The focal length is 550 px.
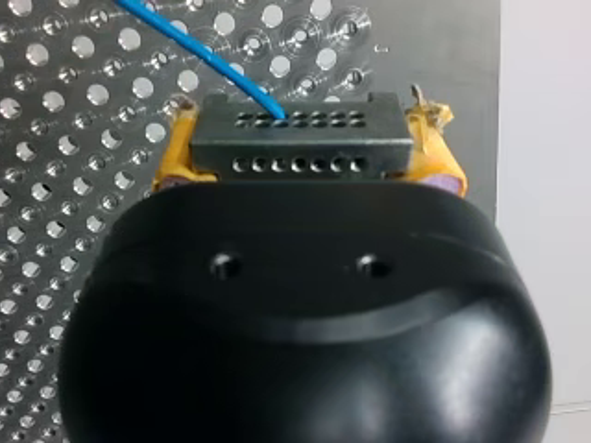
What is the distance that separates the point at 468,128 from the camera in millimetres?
254

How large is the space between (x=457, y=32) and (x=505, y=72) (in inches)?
1.51

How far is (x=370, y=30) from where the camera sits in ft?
0.77

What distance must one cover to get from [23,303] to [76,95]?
4.73 inches

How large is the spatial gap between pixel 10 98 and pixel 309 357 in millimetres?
226

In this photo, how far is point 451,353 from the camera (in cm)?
7.4

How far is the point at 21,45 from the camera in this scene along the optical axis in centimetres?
23.1

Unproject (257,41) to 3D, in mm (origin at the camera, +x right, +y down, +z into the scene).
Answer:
(-16, -76, 234)

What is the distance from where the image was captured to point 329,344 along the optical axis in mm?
70

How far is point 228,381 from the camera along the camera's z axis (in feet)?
0.23

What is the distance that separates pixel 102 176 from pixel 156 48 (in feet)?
0.22

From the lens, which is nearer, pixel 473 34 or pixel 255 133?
pixel 255 133

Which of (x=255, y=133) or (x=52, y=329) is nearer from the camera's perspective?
(x=255, y=133)

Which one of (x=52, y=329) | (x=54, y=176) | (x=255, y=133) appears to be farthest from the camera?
(x=52, y=329)

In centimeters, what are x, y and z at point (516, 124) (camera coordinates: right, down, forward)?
(12.0, -5.3, 30.6)

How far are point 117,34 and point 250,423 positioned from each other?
0.20 meters

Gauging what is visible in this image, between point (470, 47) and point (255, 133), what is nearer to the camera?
point (255, 133)

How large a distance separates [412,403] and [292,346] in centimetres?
1.7

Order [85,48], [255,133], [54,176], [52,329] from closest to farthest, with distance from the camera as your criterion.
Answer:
[255,133] → [85,48] → [54,176] → [52,329]

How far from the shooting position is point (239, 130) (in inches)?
4.98

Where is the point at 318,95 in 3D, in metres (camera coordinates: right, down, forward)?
(0.010, -0.056, 0.245)

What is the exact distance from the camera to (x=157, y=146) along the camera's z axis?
0.831ft

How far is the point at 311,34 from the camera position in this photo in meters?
0.23
